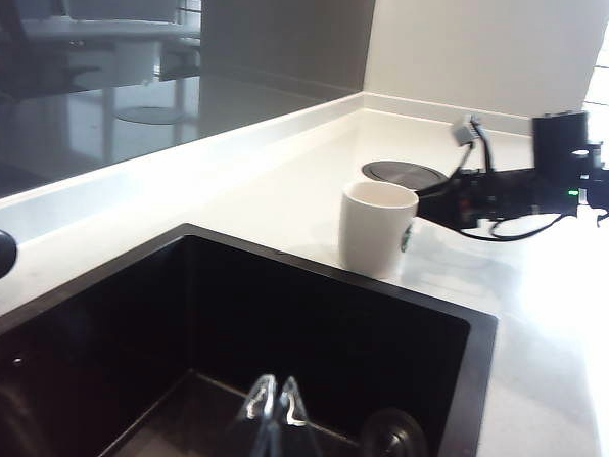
Operator: How far is the white ceramic cylindrical mug from where the picture was taken, in meters?
Robot: ~0.496 meters.
Operator: Test item: indicate whether the white ceramic cylindrical mug is located left or right of the gripper.
Robot: Right.
